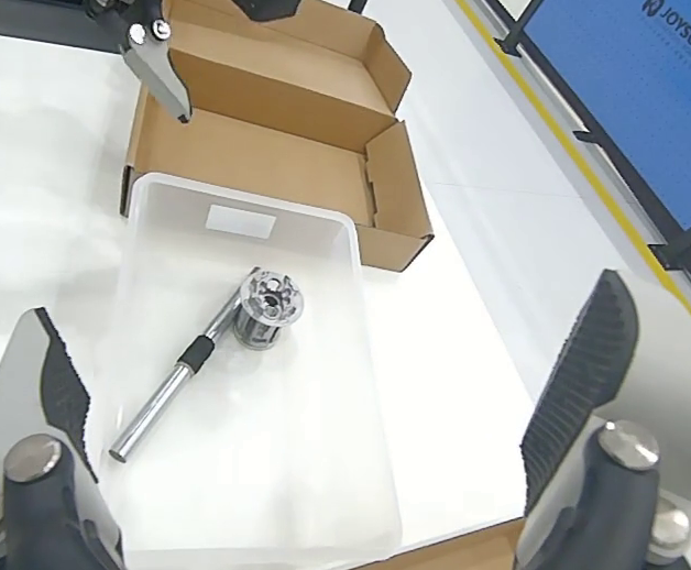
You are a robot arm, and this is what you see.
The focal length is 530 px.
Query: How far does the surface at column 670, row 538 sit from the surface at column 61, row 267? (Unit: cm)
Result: Approx. 46.3 cm
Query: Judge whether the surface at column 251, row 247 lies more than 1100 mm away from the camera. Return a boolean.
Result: False
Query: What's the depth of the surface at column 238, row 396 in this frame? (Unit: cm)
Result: Approx. 44.4 cm
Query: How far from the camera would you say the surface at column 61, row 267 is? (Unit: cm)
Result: Approx. 43.8 cm
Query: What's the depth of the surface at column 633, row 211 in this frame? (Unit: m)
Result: Approx. 2.069 m
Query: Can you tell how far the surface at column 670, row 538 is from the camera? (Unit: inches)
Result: Approx. 3.0 in
